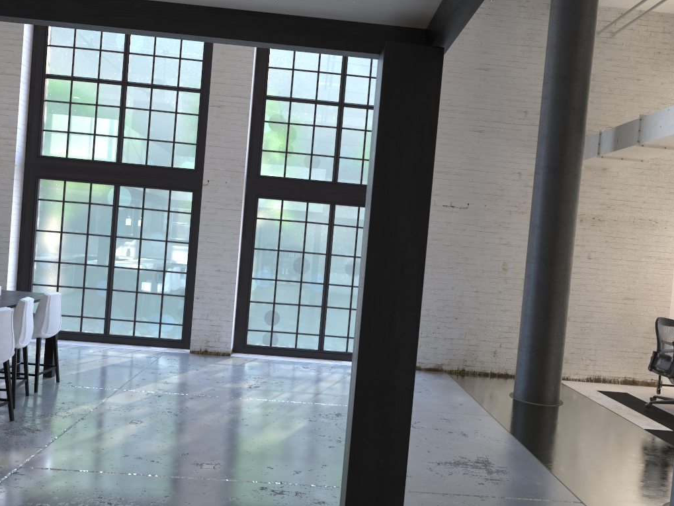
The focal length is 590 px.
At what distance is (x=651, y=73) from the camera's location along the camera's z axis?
322 inches

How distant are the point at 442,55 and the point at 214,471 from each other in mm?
3445

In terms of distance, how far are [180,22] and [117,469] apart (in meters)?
3.32

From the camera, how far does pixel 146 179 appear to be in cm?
813

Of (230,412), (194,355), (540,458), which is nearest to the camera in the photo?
(540,458)

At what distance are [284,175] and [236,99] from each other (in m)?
1.21

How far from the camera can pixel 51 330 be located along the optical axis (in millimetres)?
5716

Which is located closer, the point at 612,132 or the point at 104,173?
the point at 612,132

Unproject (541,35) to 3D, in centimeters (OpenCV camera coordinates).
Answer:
(281, -298, 810)

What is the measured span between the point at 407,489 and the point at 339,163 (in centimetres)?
519

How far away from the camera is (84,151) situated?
8.15m

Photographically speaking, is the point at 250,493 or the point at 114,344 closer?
the point at 250,493

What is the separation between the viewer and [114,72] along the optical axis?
8146 millimetres

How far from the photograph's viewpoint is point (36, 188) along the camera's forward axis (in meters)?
8.06

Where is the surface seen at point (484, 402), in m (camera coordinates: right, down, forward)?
(1.67, 1.69, 6.63)

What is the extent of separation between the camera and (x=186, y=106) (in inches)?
323

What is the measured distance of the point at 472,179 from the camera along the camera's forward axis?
26.6 feet

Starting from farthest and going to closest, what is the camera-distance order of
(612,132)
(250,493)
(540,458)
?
(612,132)
(540,458)
(250,493)

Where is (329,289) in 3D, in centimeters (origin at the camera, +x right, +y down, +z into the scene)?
(-10, 52, 835)

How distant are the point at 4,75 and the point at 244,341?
4748mm

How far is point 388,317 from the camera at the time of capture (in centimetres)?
155

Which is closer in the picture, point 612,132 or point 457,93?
point 612,132

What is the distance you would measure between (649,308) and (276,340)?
5289 mm
